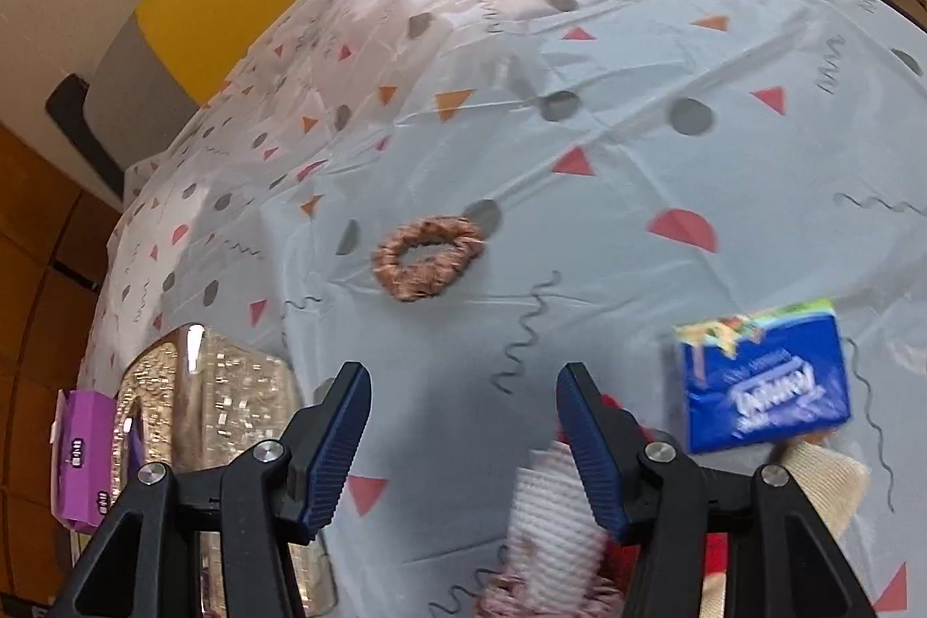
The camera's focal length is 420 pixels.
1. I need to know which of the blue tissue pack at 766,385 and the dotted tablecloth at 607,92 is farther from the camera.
The more distant is the dotted tablecloth.
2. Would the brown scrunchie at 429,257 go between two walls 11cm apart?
Yes
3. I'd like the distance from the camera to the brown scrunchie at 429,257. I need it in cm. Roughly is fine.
About 26cm from the camera.
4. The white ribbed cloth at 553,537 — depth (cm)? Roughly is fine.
It's about 12cm away.
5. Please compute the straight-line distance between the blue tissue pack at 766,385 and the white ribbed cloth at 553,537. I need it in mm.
Just about 98mm.
